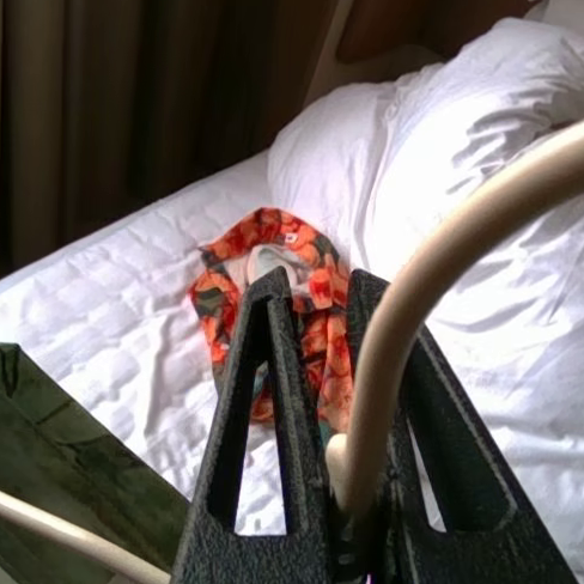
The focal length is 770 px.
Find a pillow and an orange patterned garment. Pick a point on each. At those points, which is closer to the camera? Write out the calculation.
Pillow: pixel (530, 78), depth ≈ 103.8 cm
Orange patterned garment: pixel (269, 227), depth ≈ 124.7 cm
Comparison: 103.8 < 124.7
Closer to the camera: pillow
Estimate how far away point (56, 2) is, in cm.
160.9
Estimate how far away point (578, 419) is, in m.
0.923
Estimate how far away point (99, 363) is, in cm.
105.0
